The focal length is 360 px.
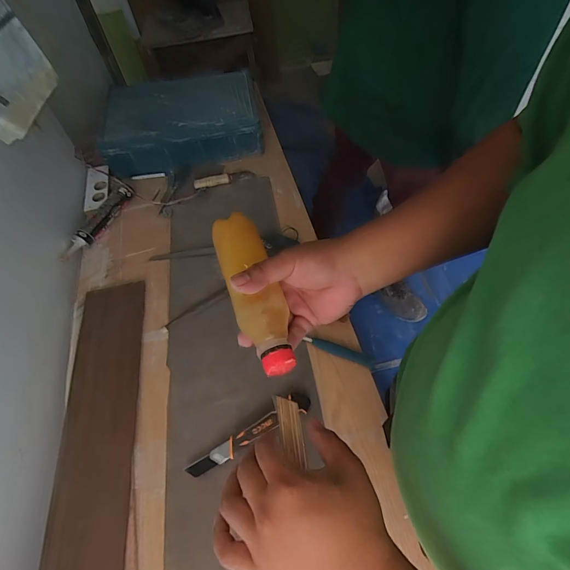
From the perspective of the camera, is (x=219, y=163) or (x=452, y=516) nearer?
(x=452, y=516)

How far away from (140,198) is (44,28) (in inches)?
22.27

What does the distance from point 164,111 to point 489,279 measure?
3.647 feet

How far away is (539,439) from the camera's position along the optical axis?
7.56 inches

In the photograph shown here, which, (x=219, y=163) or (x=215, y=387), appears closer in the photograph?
(x=215, y=387)

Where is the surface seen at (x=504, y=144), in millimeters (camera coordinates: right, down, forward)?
(200, -129, 329)

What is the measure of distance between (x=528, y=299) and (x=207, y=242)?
79.5 centimetres

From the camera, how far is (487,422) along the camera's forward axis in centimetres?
21.7

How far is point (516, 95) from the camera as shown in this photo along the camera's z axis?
2.008 ft

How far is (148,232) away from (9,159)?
1.200ft

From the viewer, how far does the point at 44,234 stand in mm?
984

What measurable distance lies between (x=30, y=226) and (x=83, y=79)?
55.5cm

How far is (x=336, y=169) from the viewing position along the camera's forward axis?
48.04 inches

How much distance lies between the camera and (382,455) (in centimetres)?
63.1

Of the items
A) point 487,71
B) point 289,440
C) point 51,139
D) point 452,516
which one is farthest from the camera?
point 51,139

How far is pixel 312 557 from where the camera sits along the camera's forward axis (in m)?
0.236

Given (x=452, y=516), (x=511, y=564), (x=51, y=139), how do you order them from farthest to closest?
1. (x=51, y=139)
2. (x=452, y=516)
3. (x=511, y=564)

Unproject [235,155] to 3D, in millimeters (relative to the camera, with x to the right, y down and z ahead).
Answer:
(-151, -393, 1095)

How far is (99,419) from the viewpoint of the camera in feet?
2.356

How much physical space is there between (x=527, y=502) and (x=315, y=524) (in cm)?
12.8

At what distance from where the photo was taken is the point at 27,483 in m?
0.851

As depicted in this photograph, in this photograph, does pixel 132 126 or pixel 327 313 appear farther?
pixel 132 126

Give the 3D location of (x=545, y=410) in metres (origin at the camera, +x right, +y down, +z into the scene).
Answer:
(0.138, 0.066, 0.190)
